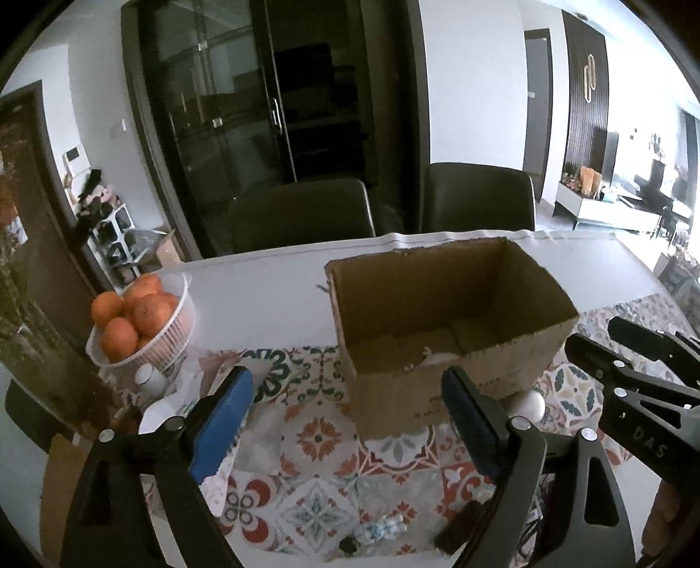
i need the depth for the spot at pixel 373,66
104.1 cm
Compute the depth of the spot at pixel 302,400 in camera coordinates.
33.0 cm
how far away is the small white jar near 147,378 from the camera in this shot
28.4 cm
